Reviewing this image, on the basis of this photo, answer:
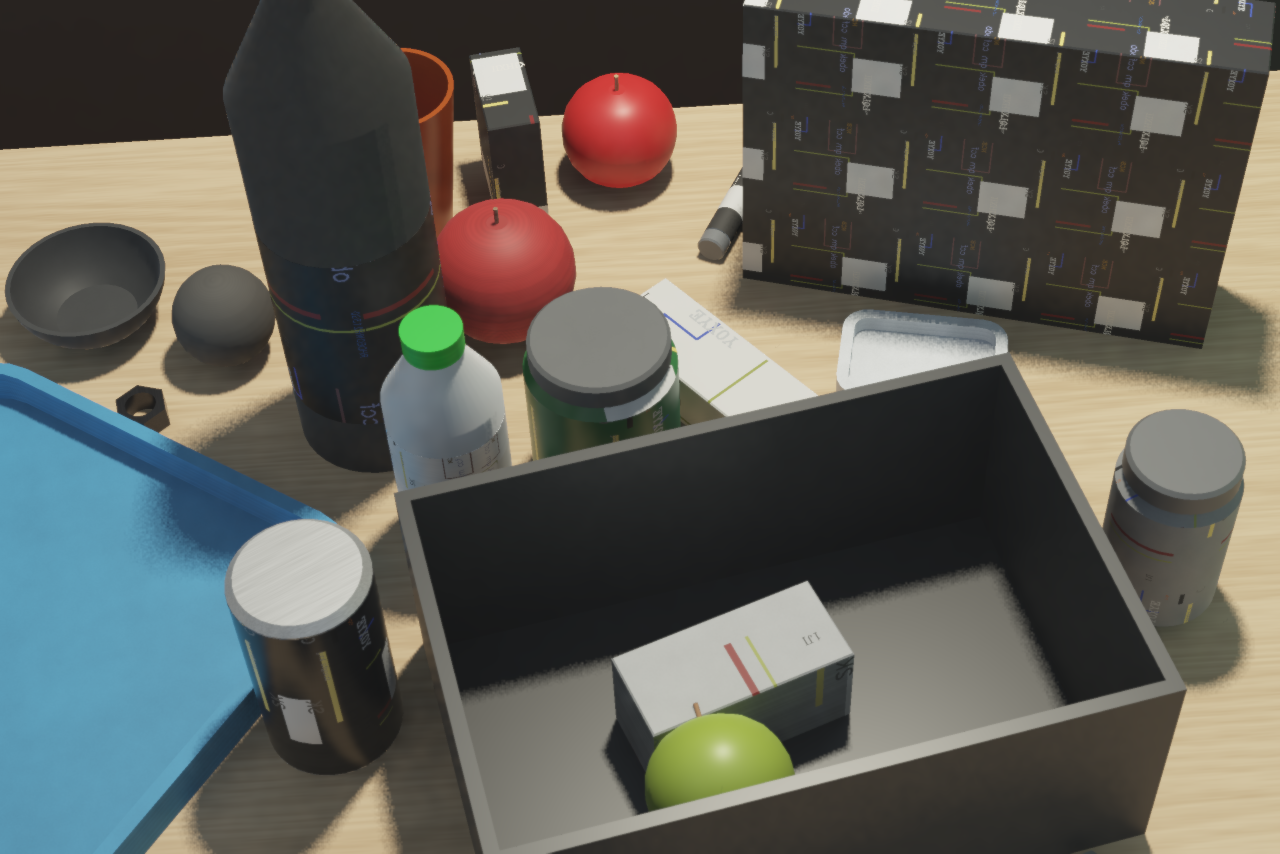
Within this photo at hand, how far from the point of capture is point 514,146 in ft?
3.925

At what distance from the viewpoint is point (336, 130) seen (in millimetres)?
953

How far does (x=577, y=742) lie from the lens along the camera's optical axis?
1.012 metres

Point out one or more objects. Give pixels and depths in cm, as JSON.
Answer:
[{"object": "bottle", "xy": [442, 404], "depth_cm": 100.2}]

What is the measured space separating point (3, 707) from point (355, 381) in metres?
0.236

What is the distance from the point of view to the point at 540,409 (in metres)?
1.053

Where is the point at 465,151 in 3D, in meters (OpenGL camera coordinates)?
(-0.107, 0.169, -1.294)

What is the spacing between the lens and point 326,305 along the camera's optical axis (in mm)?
1033

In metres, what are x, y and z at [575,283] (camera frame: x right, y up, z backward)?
(-0.037, 0.083, -1.217)

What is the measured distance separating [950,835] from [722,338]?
1.063 ft

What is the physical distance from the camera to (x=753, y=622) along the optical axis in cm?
99.2

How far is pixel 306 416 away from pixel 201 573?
100 millimetres

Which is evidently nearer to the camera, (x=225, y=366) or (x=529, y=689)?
(x=529, y=689)

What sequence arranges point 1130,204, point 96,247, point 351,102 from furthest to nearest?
point 96,247
point 1130,204
point 351,102

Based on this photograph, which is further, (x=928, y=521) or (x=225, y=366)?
(x=225, y=366)

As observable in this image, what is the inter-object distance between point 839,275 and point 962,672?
0.266 metres

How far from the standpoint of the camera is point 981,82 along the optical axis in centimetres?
106.5

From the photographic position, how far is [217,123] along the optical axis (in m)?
1.518
